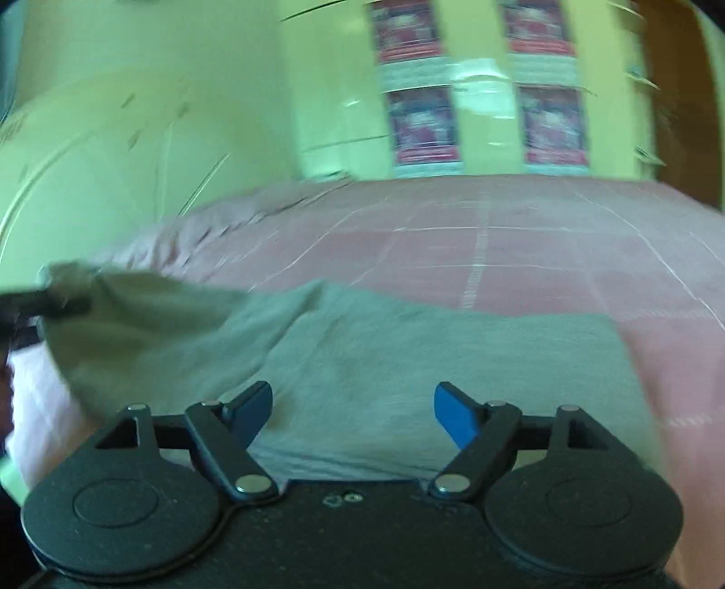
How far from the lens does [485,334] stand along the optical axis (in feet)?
0.93

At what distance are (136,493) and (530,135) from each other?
6.923 ft

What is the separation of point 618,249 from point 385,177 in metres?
1.78

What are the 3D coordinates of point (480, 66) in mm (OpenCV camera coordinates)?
(663, -1376, 1476)

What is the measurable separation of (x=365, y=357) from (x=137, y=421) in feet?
0.72

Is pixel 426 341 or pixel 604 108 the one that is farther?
pixel 604 108

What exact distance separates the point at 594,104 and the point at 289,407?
2.16 metres

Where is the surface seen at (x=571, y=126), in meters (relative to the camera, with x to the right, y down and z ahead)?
(1.196, -1.052, 1.467)

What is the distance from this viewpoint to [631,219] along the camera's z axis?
546 mm

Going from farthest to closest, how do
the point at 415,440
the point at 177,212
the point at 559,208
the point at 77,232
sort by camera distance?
1. the point at 177,212
2. the point at 77,232
3. the point at 559,208
4. the point at 415,440

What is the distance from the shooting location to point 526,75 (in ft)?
4.63

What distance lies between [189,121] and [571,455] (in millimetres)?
1598

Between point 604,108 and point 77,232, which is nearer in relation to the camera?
point 77,232

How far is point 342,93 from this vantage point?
1.80m

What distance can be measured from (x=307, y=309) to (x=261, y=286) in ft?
0.59

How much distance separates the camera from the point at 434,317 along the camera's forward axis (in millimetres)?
324

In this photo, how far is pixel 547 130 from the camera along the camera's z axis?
1535 mm

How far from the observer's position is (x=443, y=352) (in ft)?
0.90

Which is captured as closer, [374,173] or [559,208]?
[559,208]

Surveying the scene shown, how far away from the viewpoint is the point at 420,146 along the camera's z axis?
72.64 inches

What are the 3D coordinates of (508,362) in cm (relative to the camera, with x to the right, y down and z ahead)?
(11.2, 4.0, 24.4)

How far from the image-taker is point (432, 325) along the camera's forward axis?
1.024 feet

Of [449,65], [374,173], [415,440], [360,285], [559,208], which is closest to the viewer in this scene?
[415,440]
